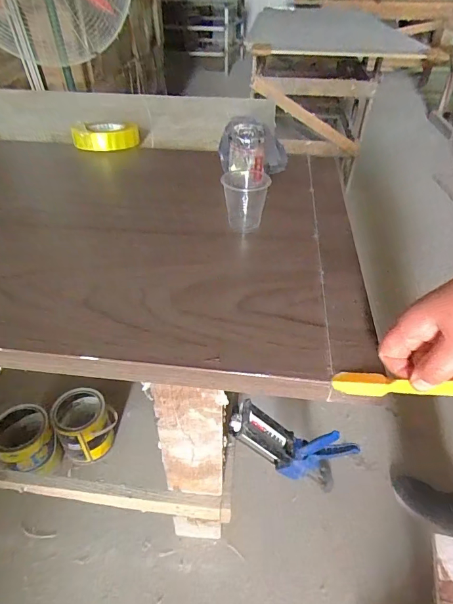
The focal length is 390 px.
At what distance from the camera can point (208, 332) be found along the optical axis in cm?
38.7

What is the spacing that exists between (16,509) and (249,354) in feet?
3.138

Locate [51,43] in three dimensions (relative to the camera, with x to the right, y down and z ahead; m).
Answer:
(-0.719, -1.064, 1.592)

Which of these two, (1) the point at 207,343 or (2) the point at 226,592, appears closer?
(1) the point at 207,343

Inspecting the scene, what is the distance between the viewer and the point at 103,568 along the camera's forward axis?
0.906 m

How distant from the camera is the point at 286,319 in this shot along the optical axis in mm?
402

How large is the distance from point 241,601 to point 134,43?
2635 mm

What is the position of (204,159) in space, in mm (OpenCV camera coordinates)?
(-41, -267, 729)

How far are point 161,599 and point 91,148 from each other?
970mm

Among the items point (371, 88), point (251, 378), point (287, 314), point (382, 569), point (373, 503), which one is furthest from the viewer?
point (371, 88)

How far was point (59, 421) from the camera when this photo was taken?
99.1 cm

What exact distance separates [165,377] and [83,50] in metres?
1.708

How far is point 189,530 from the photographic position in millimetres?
964

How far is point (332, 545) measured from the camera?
95.5 cm

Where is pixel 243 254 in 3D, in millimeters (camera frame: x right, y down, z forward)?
(22, -60, 486)

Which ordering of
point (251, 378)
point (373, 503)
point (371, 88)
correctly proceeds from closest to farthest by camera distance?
1. point (251, 378)
2. point (373, 503)
3. point (371, 88)

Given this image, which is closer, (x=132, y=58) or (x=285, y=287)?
(x=285, y=287)

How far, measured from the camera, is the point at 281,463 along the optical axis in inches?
37.87

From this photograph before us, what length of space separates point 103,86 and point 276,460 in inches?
99.74

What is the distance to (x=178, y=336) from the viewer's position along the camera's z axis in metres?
0.382

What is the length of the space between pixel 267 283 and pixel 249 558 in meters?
0.800

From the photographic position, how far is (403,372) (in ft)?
1.075

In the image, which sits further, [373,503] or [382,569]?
[373,503]
